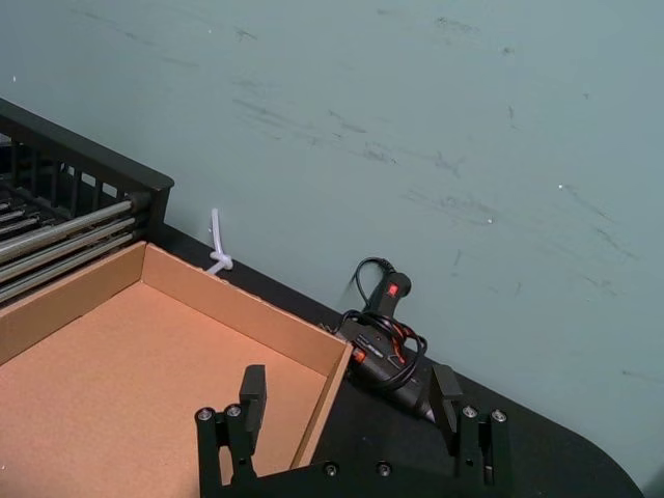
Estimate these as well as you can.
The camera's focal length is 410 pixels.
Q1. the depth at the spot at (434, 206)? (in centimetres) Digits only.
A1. 38.0

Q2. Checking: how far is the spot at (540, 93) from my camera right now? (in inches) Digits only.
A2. 12.8

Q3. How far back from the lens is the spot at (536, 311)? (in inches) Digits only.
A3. 15.3

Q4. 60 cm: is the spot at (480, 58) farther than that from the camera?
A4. No

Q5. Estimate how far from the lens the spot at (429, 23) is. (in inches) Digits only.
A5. 13.0

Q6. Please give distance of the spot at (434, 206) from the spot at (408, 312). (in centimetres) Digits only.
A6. 11.5

